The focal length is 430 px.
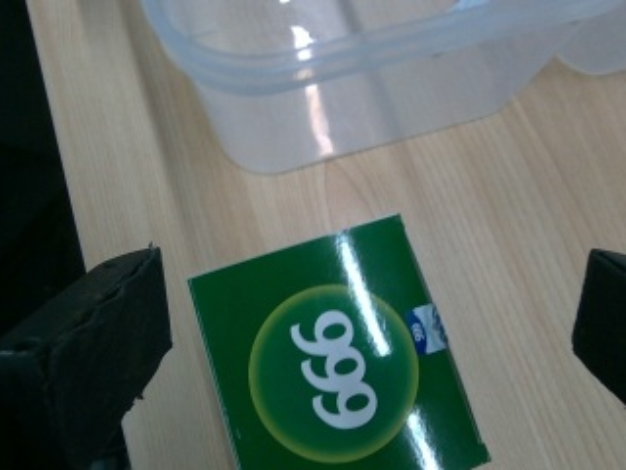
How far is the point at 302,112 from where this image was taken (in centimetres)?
17.3

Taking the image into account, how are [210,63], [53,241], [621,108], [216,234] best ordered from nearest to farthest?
[210,63] < [216,234] < [621,108] < [53,241]

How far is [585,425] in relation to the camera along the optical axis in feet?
0.689

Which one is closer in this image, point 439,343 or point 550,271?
point 439,343

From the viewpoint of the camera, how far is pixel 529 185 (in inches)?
9.33

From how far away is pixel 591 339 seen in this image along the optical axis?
3.23 inches

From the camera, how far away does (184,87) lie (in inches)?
9.53

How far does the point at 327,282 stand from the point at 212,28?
0.615 ft

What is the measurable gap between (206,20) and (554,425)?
0.294 m

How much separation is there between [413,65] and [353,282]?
89mm

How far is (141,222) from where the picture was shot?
0.223 m

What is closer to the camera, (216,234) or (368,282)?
(368,282)

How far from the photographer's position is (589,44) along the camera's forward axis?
0.766 feet

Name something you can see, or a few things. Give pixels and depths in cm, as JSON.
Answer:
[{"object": "carton", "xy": [339, 357], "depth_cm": 13.7}]

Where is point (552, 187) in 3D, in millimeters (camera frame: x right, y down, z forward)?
(138, -28, 237)

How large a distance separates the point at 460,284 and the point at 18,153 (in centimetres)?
25.5

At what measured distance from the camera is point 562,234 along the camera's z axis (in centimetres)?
23.1

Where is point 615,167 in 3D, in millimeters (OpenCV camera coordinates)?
(178, -40, 242)
